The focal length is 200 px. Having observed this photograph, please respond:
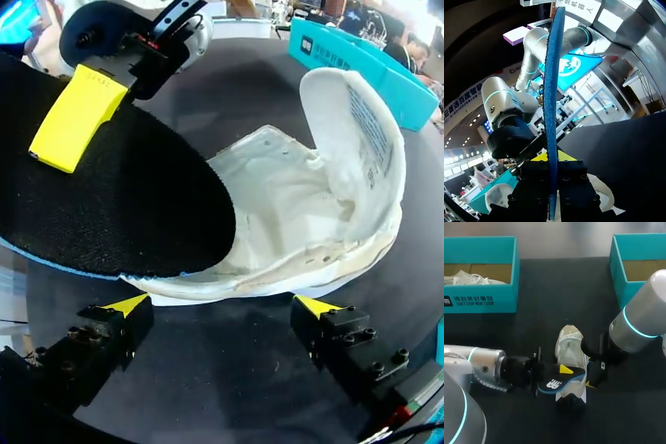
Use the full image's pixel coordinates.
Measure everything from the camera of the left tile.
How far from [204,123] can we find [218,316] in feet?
0.860

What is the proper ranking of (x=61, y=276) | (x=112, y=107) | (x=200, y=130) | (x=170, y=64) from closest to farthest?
(x=112, y=107) → (x=170, y=64) → (x=61, y=276) → (x=200, y=130)

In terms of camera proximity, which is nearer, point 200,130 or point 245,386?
point 245,386

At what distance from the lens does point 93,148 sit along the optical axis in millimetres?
63

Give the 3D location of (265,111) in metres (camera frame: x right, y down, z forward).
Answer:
(0.072, -0.183, 0.278)

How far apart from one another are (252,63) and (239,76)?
10.3cm

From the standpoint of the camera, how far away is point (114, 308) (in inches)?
3.05

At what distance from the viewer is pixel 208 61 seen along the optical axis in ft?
1.247

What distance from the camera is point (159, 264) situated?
0.070 metres

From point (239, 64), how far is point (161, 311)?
52.9 centimetres

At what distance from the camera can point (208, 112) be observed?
0.923ft

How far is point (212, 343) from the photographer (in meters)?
0.160

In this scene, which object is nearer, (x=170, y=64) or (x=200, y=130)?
(x=170, y=64)

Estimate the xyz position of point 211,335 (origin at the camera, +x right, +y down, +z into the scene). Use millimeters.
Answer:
(-10, 108, 163)

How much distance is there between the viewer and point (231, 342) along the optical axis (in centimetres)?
15.9

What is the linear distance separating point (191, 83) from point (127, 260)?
1.326 feet

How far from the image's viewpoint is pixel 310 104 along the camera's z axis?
77mm
